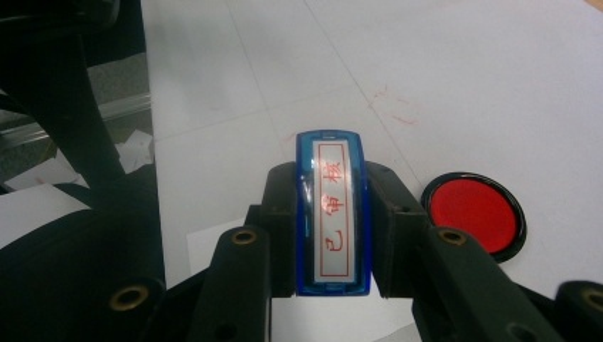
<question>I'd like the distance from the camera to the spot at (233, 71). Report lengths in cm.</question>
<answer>32.5 cm</answer>
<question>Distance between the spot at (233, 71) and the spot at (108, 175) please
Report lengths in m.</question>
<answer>0.294 m</answer>
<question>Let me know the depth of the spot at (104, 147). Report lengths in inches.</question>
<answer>17.3 in</answer>
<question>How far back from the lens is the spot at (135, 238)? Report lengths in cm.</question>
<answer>24.5 cm</answer>
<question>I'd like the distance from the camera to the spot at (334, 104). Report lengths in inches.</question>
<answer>11.5 in</answer>
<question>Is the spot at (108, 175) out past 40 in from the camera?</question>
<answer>No</answer>
